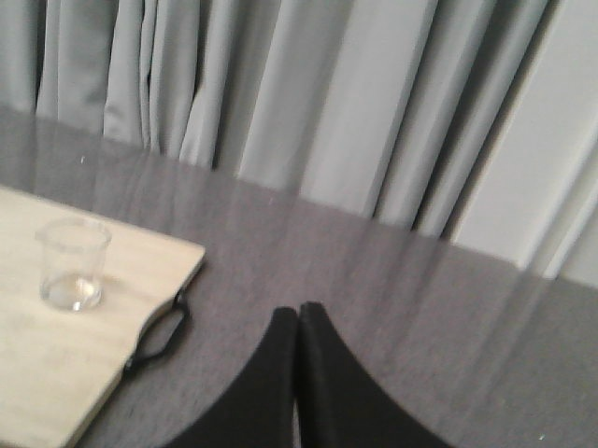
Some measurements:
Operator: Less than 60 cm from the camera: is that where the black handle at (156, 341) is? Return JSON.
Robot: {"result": true}
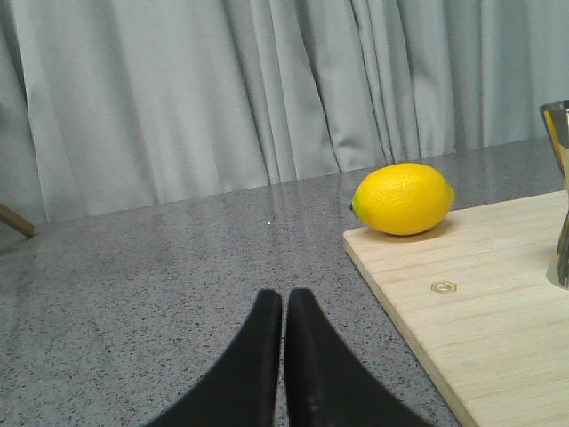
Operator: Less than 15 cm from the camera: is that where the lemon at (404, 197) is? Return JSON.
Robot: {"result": false}
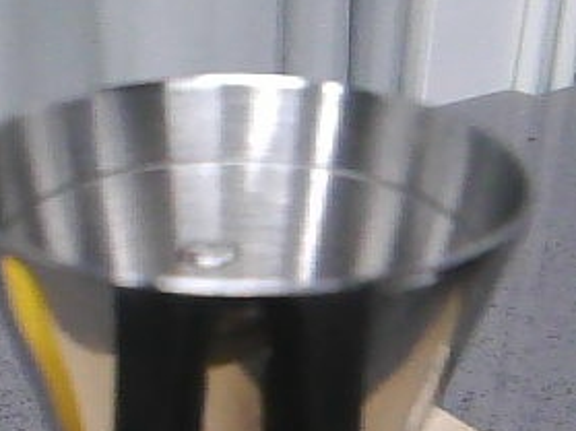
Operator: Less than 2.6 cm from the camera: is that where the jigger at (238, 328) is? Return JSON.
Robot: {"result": false}
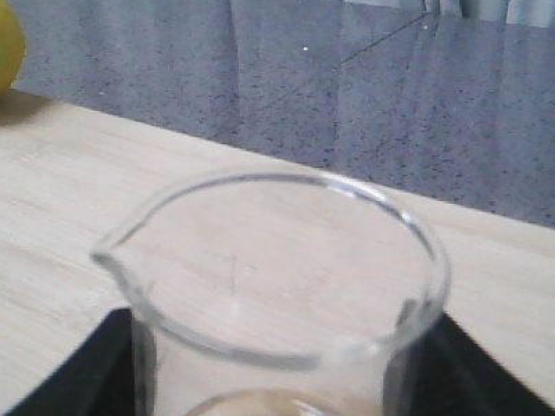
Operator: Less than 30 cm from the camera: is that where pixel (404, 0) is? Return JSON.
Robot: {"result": false}
